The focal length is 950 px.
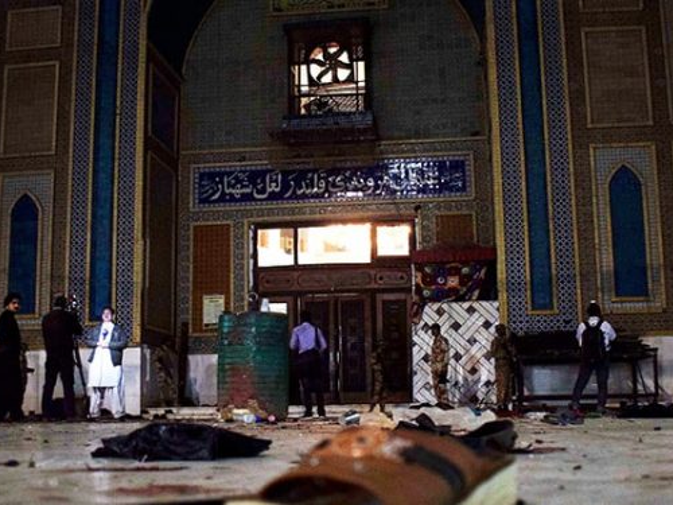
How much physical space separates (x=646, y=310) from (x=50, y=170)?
822 cm

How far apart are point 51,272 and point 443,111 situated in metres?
6.13

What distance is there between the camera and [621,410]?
9712 millimetres

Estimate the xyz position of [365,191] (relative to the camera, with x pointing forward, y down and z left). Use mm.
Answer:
(14198, -906, -432)

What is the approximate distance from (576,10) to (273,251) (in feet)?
18.0

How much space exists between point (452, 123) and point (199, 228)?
4103mm

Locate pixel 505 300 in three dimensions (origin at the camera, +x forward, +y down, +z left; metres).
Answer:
(12.17, 0.62, -2.16)

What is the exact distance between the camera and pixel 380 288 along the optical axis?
14.1 meters

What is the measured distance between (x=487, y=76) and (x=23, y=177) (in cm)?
673

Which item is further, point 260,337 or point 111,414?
point 111,414

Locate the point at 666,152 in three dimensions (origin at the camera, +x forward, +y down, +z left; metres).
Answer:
(12.46, -1.30, -4.31)

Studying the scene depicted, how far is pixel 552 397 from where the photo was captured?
11558 mm

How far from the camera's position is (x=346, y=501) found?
1357 mm

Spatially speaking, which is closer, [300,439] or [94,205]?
[300,439]

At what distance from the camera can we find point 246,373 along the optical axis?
9.16 meters

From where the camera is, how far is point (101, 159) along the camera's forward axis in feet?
42.9

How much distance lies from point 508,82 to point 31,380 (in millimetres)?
7495

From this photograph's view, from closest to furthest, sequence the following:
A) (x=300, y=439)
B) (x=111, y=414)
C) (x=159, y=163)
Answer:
1. (x=300, y=439)
2. (x=111, y=414)
3. (x=159, y=163)

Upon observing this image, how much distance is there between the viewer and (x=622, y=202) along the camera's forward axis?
12.4m

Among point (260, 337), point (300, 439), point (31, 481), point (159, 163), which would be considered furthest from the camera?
point (159, 163)

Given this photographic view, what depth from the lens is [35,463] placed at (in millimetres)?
3595

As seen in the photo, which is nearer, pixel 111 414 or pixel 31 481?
pixel 31 481

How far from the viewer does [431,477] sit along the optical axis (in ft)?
4.91
